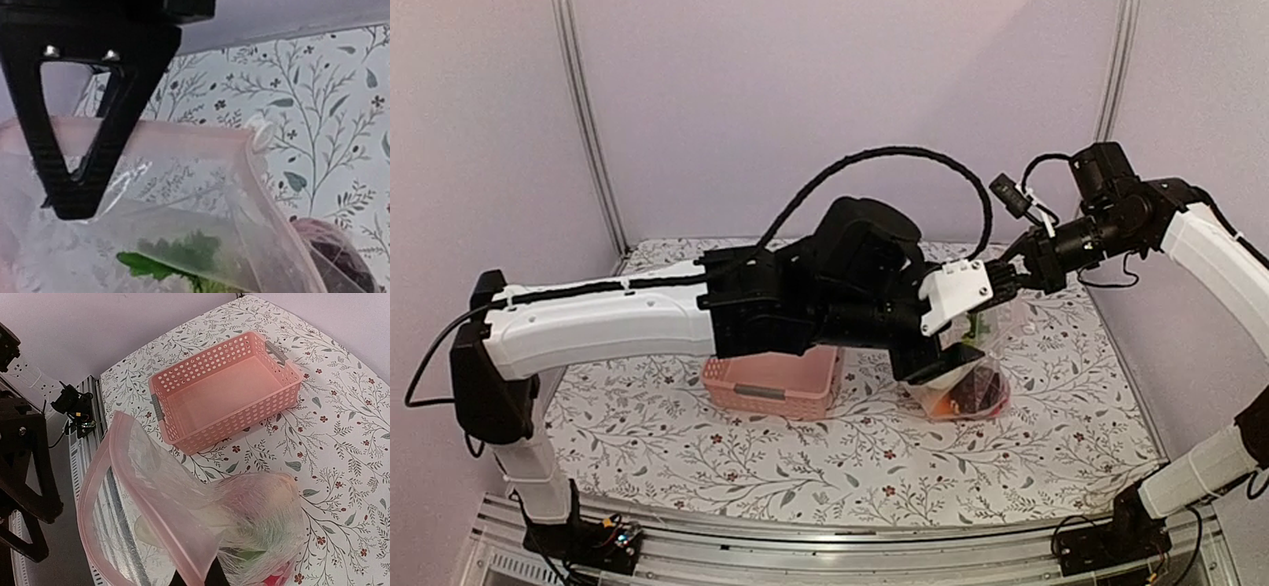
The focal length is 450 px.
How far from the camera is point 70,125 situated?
0.533ft

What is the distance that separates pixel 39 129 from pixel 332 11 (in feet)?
1.754

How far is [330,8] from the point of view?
584mm

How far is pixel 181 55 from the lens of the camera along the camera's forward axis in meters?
0.691

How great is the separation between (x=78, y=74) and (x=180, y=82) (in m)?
0.266

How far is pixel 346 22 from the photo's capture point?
0.564m

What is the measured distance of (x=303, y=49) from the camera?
555mm

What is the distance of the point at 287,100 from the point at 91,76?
18.02 inches

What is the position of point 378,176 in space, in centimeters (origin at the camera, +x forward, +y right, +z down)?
(40.8, 17.7, 3.0)

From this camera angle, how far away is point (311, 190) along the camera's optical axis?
443 millimetres

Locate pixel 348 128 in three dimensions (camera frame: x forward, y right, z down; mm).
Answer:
(457, 163, -19)

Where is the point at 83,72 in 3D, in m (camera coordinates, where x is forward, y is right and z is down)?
(0.834, -0.215, -0.137)

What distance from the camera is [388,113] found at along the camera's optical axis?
1.437ft

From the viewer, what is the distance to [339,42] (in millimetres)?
529

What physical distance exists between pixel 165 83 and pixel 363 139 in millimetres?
331

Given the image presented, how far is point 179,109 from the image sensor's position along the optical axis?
0.625 m
